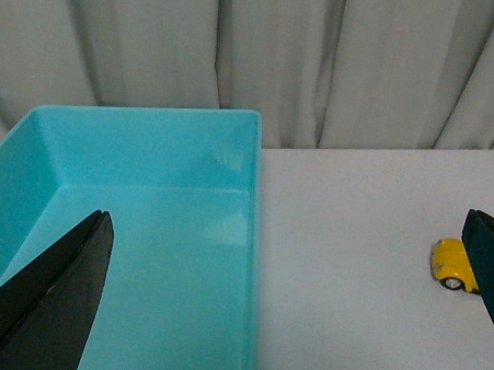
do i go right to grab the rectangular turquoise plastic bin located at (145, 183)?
no

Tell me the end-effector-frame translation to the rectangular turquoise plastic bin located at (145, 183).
left 4.6 inches / down 9.3 inches / forward 12.4 inches

